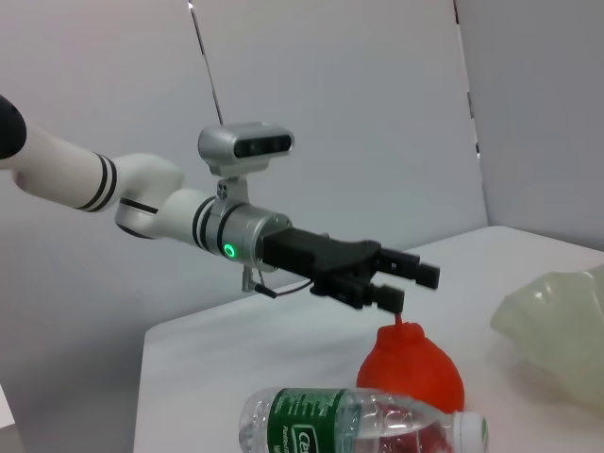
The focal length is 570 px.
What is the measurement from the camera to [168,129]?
2.745 ft

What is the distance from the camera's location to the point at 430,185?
967mm

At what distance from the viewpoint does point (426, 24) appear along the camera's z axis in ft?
2.979

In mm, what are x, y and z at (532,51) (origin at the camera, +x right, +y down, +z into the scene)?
(307, -242, 791)

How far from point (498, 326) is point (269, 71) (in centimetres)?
53.3

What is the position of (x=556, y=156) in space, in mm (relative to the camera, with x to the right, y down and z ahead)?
(348, -101, 809)

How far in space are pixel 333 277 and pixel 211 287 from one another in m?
0.442

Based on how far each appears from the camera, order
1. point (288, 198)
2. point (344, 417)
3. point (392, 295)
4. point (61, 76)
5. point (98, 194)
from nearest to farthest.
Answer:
point (344, 417), point (392, 295), point (98, 194), point (61, 76), point (288, 198)

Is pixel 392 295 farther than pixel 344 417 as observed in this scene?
Yes

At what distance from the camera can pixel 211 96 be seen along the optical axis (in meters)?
0.842

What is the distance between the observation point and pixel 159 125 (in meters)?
0.832

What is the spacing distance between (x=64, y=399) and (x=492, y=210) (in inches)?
29.53

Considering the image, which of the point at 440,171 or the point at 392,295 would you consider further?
the point at 440,171

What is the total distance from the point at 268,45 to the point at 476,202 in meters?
0.440

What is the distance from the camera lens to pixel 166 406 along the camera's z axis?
0.593 meters

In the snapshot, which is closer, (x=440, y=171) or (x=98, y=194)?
(x=98, y=194)

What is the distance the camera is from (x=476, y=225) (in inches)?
39.50

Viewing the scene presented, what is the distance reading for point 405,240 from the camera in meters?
0.978

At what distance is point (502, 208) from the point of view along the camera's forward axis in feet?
3.150

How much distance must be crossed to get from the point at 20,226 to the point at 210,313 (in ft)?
0.953

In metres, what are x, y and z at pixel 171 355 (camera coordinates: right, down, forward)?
(-0.174, 0.161, 0.727)

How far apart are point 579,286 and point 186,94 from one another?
577mm

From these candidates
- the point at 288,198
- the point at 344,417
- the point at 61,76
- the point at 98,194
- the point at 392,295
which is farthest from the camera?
the point at 288,198
